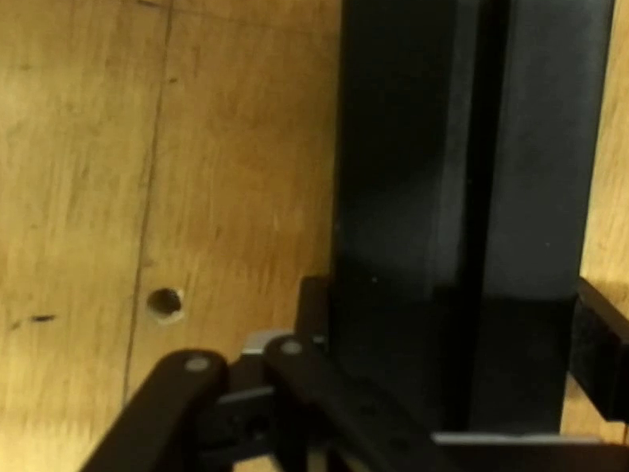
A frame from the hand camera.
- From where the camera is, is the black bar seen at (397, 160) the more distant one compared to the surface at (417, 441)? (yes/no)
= yes
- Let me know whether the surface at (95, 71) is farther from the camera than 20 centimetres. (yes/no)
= no
